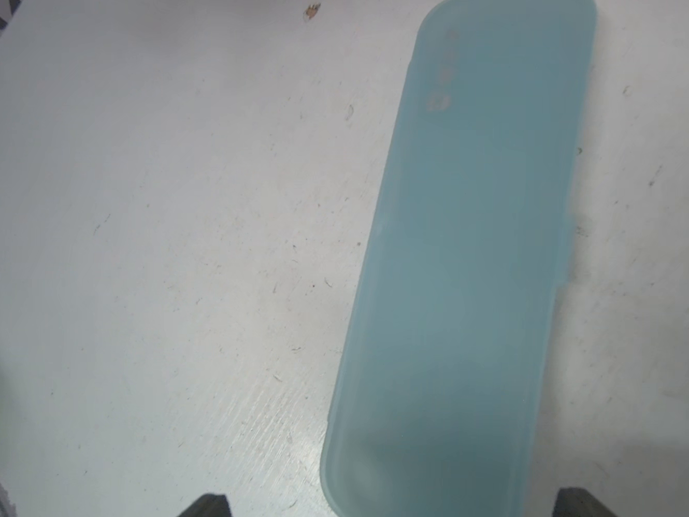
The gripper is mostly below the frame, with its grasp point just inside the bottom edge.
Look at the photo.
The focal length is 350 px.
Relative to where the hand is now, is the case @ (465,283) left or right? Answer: right
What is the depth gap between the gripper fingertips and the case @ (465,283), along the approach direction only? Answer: ~2.7 inches
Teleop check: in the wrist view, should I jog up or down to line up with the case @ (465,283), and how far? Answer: 1.2 inches up
